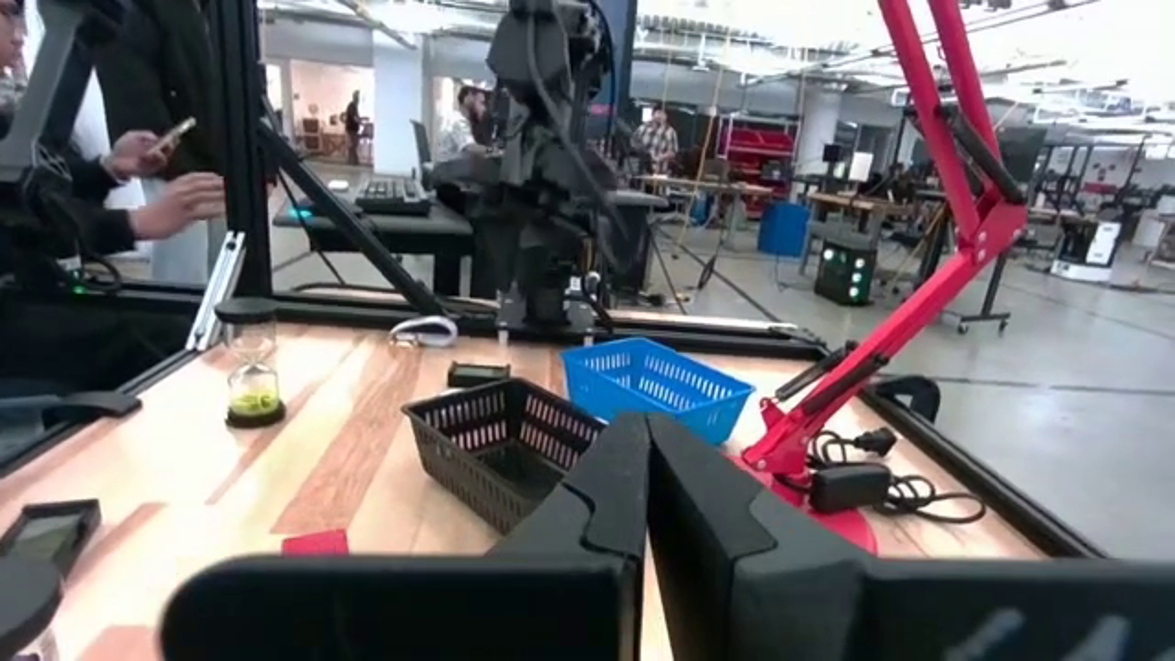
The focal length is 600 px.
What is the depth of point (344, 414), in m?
0.527
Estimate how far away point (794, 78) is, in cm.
459.4
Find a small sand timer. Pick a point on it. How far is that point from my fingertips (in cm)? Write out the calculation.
Where the fingertips would meet: pixel (647, 436), depth ≈ 10.9 cm
Small sand timer: pixel (246, 314), depth ≈ 46.2 cm
Ahead = object depth - fingertip depth = 46.2 - 10.9 = 35.3 cm
Right of the fingertips ≈ -27.7 cm
Down from the fingertips ≈ -3.4 cm
Distance = √(ahead² + right² + down²) = √(35.3² + (-27.7)² + (-3.4)²) = 45.0 cm
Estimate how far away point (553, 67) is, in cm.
47.1
